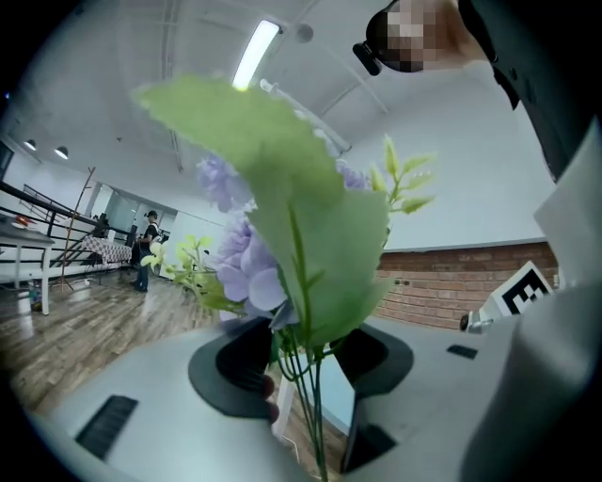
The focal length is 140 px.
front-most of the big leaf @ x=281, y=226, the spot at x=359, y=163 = The big leaf @ x=281, y=226
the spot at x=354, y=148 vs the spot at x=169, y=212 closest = The spot at x=354, y=148
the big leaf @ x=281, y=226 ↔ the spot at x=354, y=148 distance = 1995 mm
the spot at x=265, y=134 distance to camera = 45 mm
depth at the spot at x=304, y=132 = 45 mm
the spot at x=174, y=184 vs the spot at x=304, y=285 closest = The spot at x=304, y=285
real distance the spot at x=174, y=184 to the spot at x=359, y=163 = 4806 mm
